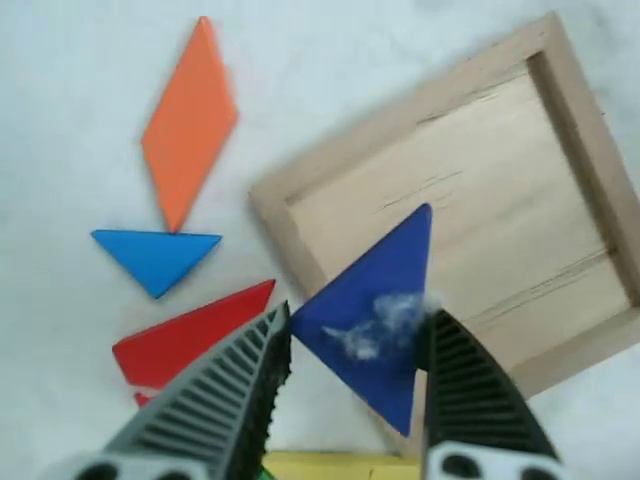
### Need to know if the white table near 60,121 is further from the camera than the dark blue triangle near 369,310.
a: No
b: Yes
b

